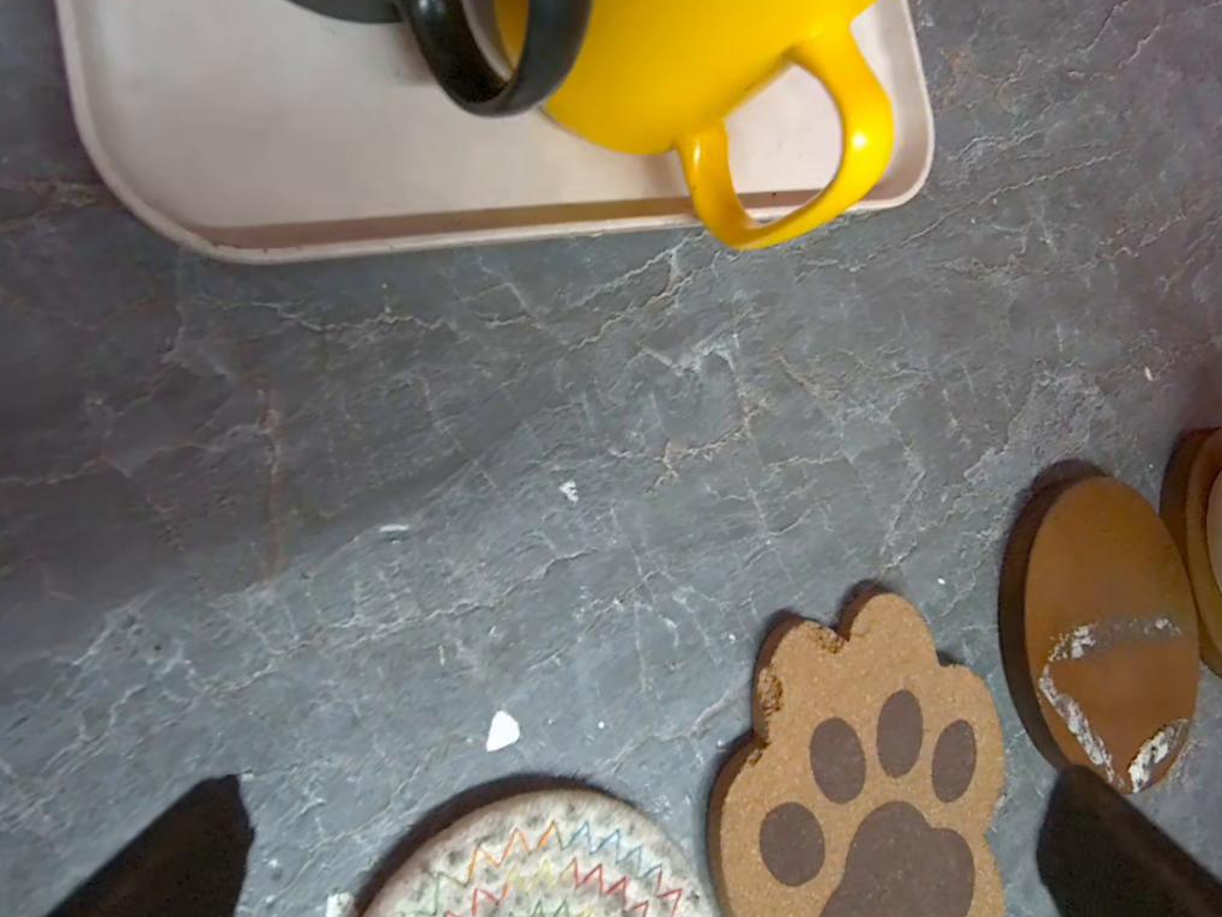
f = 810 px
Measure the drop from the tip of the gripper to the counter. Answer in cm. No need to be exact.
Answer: 12
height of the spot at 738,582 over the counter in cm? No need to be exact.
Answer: 0
